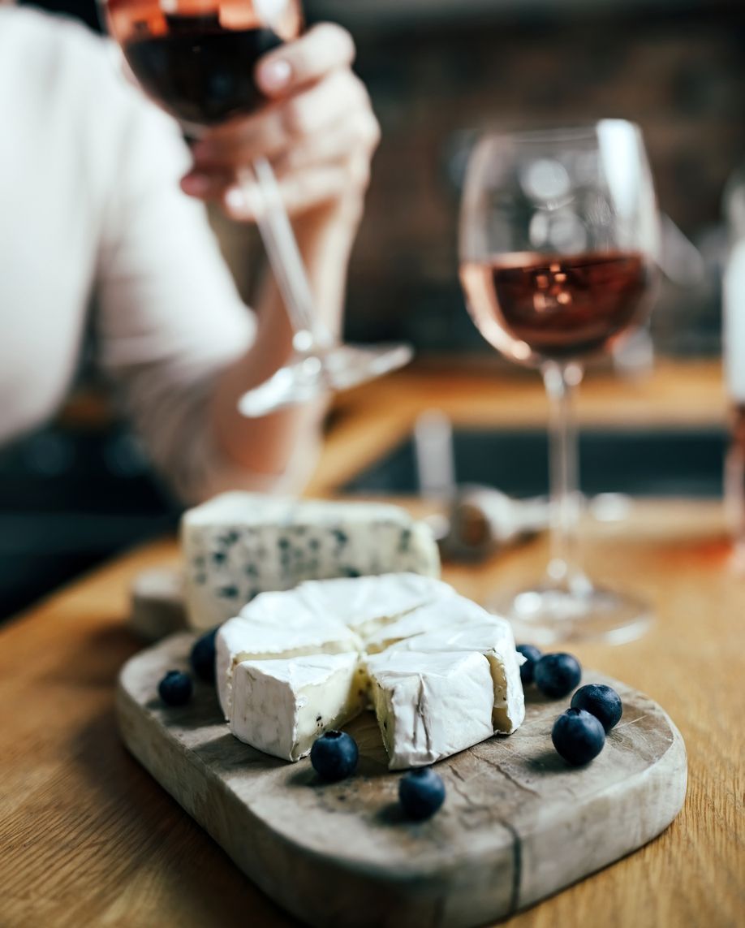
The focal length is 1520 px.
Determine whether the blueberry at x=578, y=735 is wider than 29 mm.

Nope.

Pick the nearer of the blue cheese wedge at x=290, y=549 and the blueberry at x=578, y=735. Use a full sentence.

The blue cheese wedge at x=290, y=549 and the blueberry at x=578, y=735 differ in depth, and the closer of them is the blueberry.

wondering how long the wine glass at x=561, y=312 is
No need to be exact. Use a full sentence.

Tip to tip, the wine glass at x=561, y=312 measures about 199 mm.

